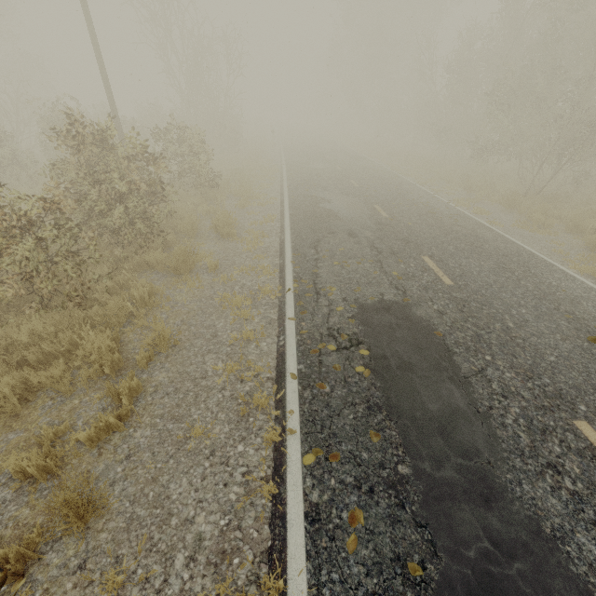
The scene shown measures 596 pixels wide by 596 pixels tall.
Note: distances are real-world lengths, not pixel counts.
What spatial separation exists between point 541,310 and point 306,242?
5.78 meters

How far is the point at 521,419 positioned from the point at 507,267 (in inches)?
202

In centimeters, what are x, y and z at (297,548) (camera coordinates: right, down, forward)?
(0, 231, 275)

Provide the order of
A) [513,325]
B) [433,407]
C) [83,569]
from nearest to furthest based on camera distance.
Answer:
[83,569], [433,407], [513,325]

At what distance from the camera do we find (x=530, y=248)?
9055mm

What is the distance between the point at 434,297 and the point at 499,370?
2.06 meters

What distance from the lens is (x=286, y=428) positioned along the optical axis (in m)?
3.78

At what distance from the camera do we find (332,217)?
426 inches

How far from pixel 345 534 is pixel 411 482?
88 centimetres

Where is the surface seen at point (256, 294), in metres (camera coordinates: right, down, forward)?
(-0.93, -0.07, 6.70)

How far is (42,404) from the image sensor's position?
4.24 m

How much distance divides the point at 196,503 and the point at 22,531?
1.66m

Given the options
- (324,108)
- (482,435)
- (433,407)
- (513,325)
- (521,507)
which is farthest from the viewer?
(324,108)

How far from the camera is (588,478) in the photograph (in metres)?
3.21

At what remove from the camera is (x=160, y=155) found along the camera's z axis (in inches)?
352

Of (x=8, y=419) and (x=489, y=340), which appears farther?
(x=489, y=340)

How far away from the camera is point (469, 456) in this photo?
3404 mm

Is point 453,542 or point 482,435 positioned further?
point 482,435

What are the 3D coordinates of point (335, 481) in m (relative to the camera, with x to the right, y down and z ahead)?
(0.41, 1.98, 3.21)

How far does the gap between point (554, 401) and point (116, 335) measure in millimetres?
6692

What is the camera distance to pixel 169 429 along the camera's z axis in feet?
12.8

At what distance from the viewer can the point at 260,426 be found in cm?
391
